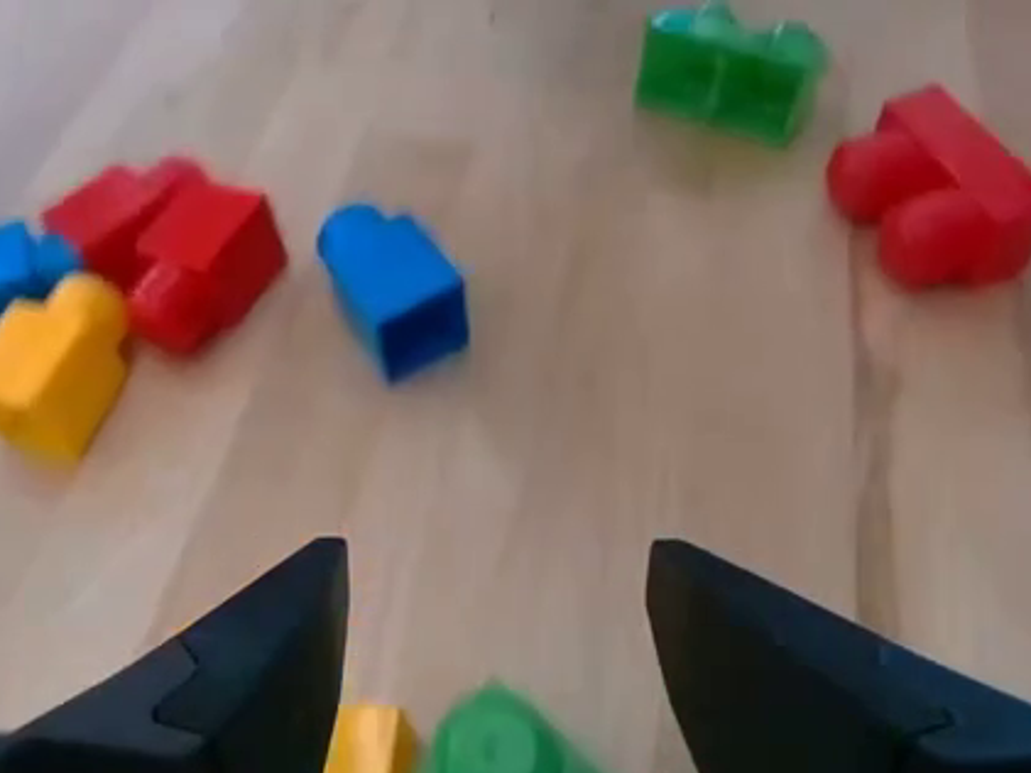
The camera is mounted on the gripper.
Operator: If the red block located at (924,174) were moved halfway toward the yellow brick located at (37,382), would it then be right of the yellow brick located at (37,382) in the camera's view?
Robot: yes
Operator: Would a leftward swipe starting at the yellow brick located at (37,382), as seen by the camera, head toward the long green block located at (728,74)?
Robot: no
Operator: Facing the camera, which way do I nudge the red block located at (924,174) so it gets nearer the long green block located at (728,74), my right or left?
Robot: right
